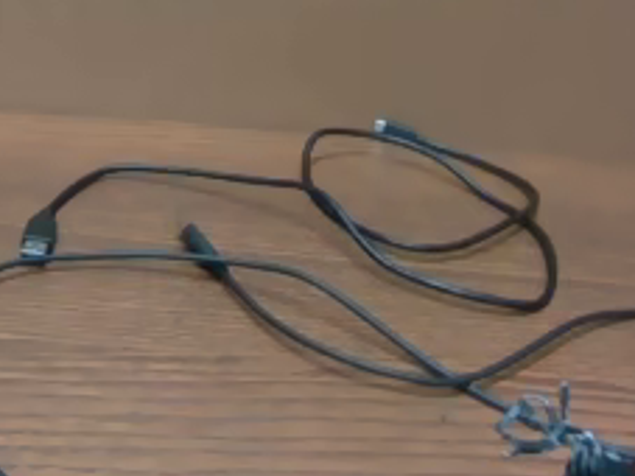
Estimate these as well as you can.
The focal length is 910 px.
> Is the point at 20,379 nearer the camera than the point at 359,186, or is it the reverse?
The point at 20,379.
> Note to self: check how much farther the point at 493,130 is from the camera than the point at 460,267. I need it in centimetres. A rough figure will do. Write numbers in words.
Fifteen centimetres.
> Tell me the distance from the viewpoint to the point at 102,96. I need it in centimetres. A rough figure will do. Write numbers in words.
Sixty-one centimetres.
